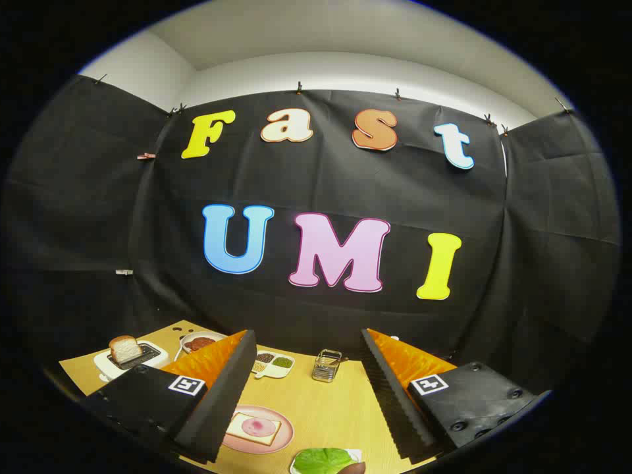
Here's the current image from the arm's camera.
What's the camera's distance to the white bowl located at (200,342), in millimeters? 638 millimeters.
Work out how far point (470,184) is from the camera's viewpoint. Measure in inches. 29.2 inches.
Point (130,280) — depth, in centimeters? 80.1 centimeters.
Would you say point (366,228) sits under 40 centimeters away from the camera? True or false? False.
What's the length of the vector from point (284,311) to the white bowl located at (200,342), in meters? 0.369 meters.
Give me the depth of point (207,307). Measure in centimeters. 82.9 centimeters.
